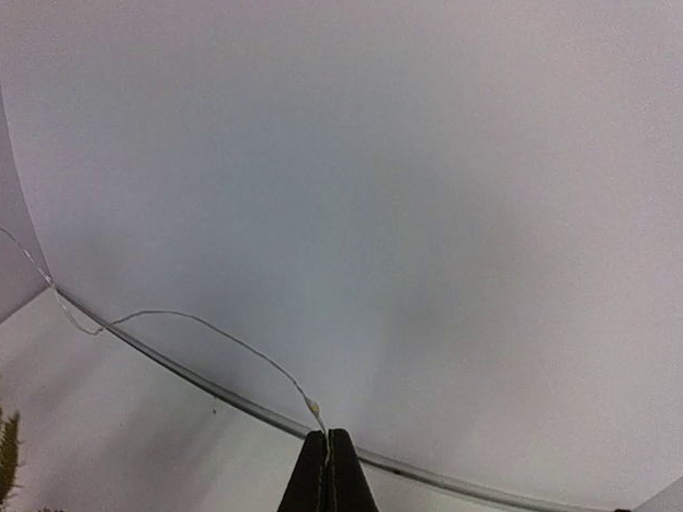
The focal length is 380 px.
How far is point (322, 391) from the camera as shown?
0.442 metres

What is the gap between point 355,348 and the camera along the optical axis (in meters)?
0.381

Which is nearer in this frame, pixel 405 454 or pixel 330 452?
pixel 330 452

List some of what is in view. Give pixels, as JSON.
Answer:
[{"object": "small bead", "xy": [314, 406]}]

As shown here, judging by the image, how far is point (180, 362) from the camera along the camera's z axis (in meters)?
0.552

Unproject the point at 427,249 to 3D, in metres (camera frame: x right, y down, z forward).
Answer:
(0.068, -0.005, 0.295)

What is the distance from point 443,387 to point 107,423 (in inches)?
17.90

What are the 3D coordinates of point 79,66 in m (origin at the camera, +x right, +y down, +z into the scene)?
(-0.309, -0.226, 0.333)

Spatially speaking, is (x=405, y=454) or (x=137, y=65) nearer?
(x=137, y=65)

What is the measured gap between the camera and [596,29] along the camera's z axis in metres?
0.167

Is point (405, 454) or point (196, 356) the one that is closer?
point (405, 454)

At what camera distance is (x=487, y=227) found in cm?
26.5

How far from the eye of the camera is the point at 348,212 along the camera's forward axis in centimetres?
30.6

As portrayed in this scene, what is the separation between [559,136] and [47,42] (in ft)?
1.884

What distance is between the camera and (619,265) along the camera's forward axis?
0.764ft

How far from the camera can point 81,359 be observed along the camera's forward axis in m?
0.510

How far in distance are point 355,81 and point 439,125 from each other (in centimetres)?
6.6

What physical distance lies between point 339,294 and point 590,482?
1.387 ft
